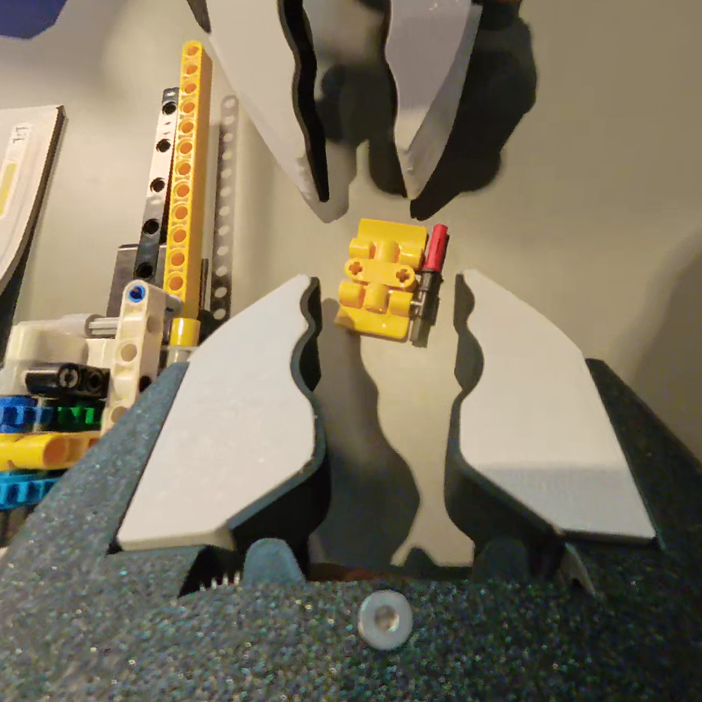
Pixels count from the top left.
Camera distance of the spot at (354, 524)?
Approx. 14.3 centimeters.
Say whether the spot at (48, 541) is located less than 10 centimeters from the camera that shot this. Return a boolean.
True
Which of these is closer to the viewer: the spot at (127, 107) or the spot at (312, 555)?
The spot at (312, 555).
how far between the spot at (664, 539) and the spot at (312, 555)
Approx. 10.5 centimeters.
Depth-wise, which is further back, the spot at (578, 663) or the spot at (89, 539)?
The spot at (89, 539).
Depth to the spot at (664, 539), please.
Approx. 6.0 centimeters.
